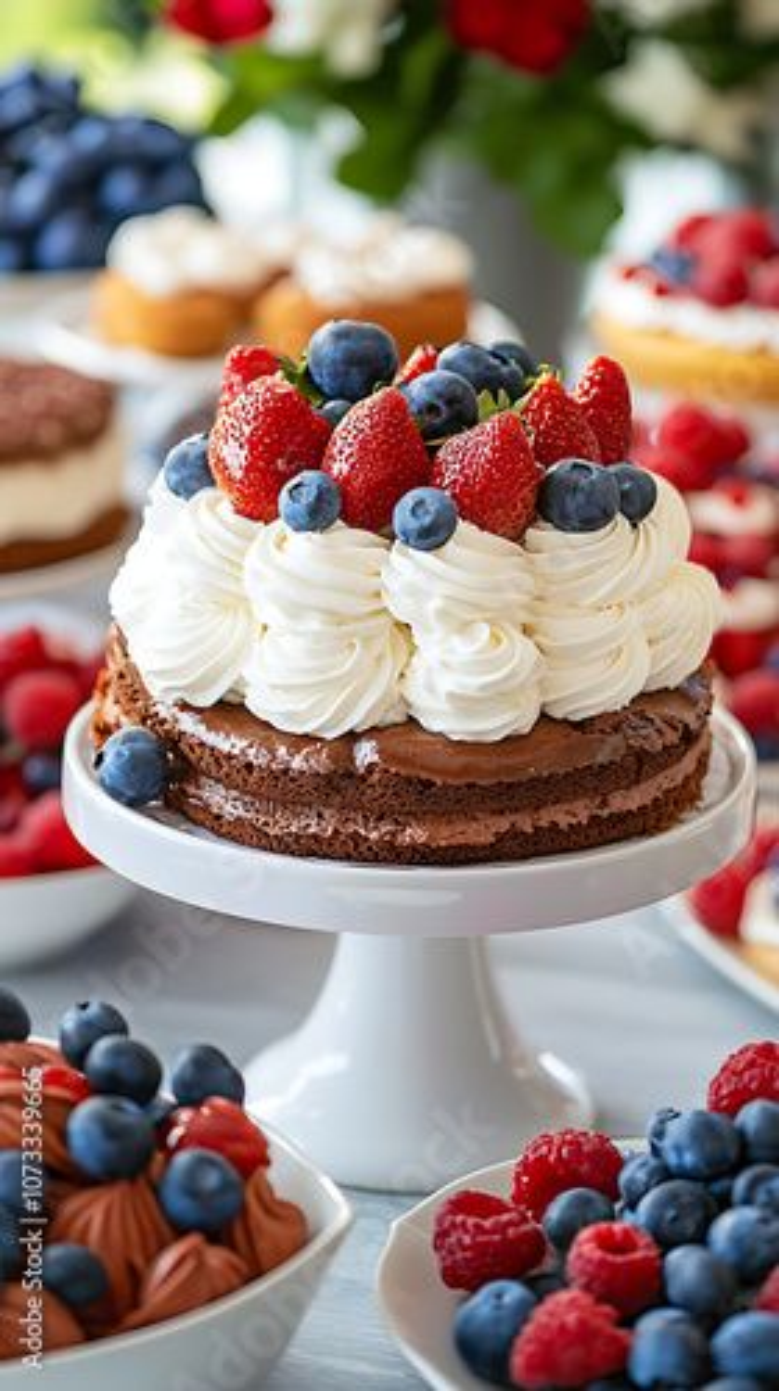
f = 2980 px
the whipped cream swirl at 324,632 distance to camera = 35.3 inches
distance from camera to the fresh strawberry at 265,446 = 36.0 inches
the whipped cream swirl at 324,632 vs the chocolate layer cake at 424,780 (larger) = the chocolate layer cake
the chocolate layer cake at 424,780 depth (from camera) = 35.2 inches
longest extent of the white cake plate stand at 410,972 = 8.6 inches
